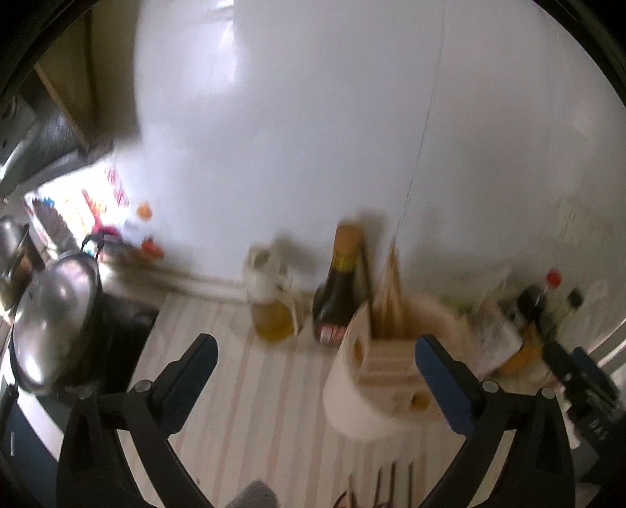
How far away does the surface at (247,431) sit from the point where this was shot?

29.6 centimeters

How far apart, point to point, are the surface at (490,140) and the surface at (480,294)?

21.9 centimeters

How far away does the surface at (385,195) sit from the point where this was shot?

26.5 centimeters

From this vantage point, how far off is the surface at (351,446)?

28.9 centimeters

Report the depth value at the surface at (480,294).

29.7 centimeters

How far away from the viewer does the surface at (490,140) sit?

18.7 centimeters

